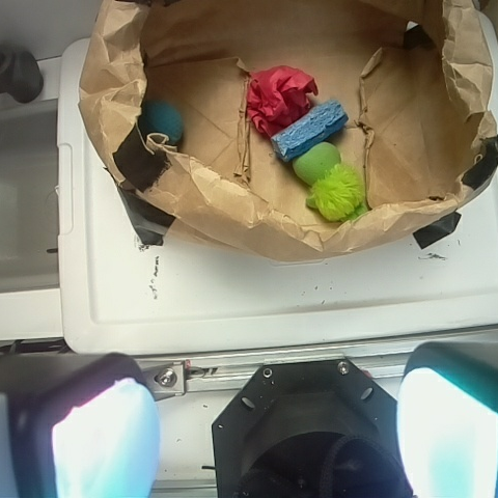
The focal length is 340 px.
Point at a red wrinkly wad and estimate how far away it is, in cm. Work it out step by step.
Pixel: (278, 90)
Endpoints: (248, 113), (308, 75)
Apparent size = √((308 − 248)² + (113 − 75)²) = 71 px
Physical size ≈ 5.9 cm
Depth = focal length × physical size ÷ apparent size = 340 × 5.9 ÷ 71 = 28.3 cm
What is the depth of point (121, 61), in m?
0.20
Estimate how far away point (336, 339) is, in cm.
28.3
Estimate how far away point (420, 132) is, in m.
0.29
